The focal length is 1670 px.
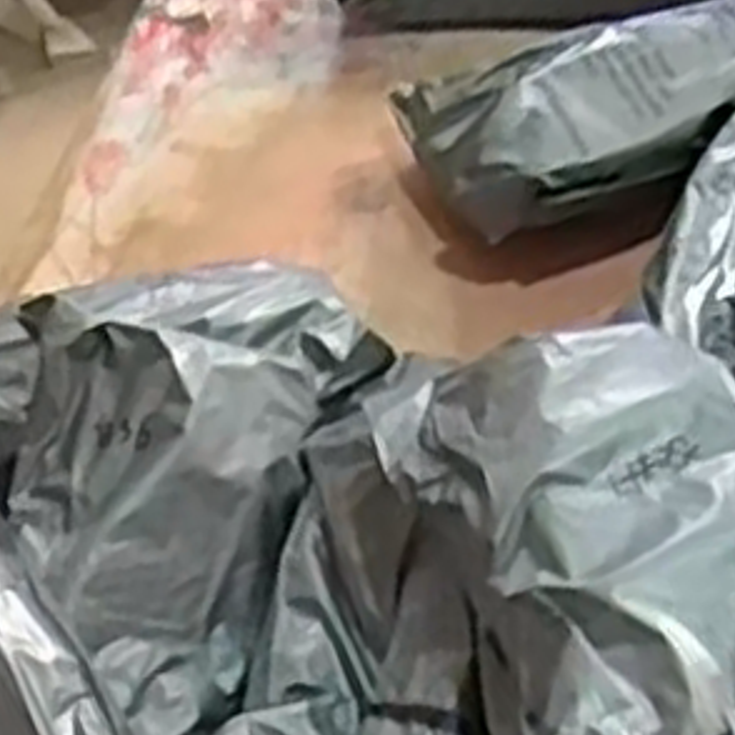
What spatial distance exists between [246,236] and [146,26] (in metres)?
0.239

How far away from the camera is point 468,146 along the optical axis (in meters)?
0.987

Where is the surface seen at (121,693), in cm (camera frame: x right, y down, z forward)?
(-10.5, 13.9, 70.0)

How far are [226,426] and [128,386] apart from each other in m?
0.051

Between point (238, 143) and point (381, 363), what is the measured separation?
356mm

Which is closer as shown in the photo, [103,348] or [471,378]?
[471,378]

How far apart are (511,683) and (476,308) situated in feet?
1.423

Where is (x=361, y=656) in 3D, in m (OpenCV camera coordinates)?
(-0.002, 0.115, 0.660)

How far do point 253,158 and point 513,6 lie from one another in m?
0.214

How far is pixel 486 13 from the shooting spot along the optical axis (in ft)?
3.807

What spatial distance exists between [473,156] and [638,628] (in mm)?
473

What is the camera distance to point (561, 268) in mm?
994

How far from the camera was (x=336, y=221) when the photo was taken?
3.383 feet

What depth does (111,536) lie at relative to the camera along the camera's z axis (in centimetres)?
73.7

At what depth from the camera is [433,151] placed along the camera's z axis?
1024 millimetres

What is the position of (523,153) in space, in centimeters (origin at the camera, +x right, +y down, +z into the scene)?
(8.7, -11.8, 95.5)

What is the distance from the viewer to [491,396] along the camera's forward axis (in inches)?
25.64

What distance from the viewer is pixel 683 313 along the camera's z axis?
0.856m

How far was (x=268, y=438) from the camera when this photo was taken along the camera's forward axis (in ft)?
2.523
